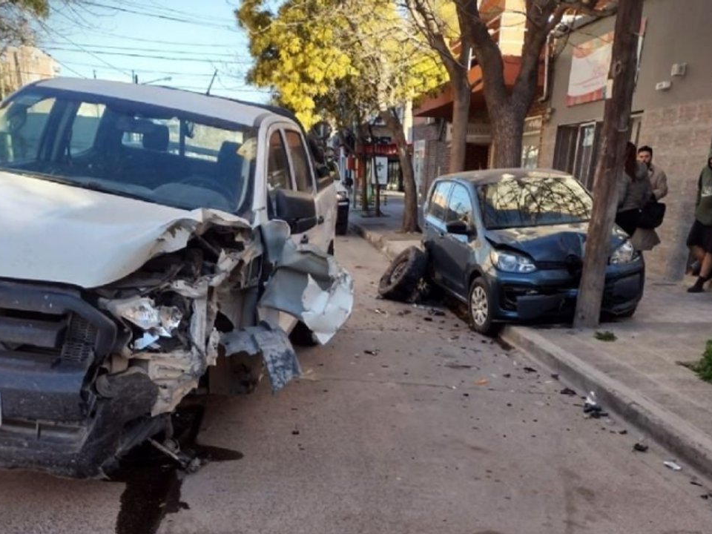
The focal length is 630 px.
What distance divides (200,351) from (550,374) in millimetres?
3881

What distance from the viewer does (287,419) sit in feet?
14.7

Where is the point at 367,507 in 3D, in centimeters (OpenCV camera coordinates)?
(6, 129, 337)

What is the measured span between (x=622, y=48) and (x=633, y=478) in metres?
4.41

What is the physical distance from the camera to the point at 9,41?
1334 centimetres

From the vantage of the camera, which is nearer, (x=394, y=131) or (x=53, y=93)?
(x=53, y=93)

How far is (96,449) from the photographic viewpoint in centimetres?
268

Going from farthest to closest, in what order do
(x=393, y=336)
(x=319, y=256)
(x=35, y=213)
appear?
(x=393, y=336) > (x=319, y=256) > (x=35, y=213)

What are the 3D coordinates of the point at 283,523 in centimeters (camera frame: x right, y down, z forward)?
(-36, 129, 316)

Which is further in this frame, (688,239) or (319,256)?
(688,239)

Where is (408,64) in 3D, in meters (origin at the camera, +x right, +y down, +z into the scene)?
(1.39, -5.38, 16.69)

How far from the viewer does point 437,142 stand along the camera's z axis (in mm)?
24328

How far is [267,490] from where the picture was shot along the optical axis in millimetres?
3484

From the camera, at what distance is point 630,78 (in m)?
6.44

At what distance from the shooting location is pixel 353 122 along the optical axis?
71.5 feet

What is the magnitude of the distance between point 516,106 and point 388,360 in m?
6.07

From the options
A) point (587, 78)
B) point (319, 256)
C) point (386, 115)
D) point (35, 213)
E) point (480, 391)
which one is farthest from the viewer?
point (386, 115)

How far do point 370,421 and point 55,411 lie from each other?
244cm

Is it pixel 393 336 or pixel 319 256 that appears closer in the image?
pixel 319 256

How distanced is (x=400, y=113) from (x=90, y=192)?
23.4 m

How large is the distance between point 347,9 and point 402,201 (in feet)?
64.8

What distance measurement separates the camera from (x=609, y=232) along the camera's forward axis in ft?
21.7

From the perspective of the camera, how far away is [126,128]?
428 cm
